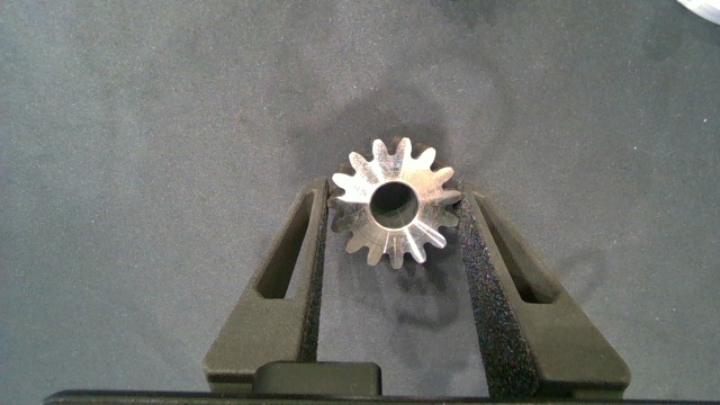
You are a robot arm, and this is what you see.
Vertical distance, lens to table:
14.7 centimeters
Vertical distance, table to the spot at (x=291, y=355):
8.9 centimeters
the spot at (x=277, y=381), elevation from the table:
9.5 centimeters
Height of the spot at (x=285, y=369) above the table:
9.4 centimeters
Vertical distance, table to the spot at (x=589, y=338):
8.6 centimeters
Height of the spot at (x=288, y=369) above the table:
9.4 centimeters
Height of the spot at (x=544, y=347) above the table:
8.8 centimeters
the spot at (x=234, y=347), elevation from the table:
8.7 centimeters
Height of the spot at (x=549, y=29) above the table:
0.0 centimeters
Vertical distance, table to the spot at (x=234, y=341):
8.6 centimeters
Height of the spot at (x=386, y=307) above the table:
0.0 centimeters
